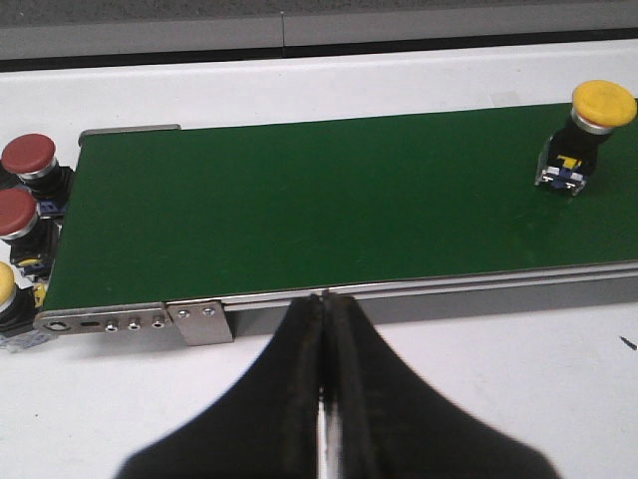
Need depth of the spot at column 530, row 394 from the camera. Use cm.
34.4
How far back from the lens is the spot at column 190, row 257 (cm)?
32.3
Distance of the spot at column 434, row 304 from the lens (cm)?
38.2
